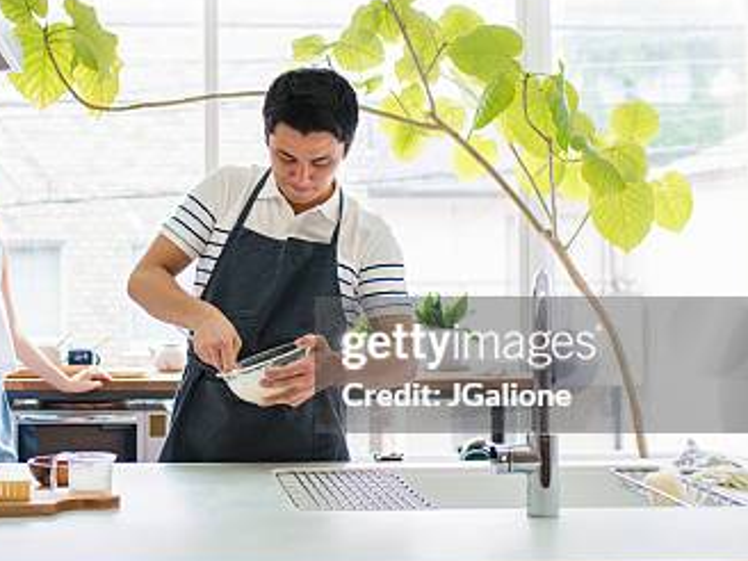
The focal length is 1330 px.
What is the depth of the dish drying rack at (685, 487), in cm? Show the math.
Edge pixels: (611, 471), (743, 505)
Actual span ≈ 24.4 cm
Span in the image = √((743 - 611)² + (505 - 471)²) = 136 px
Distance = focal length · actual span / span in the image = 1330 · 24.4 / 136 = 238.6 cm
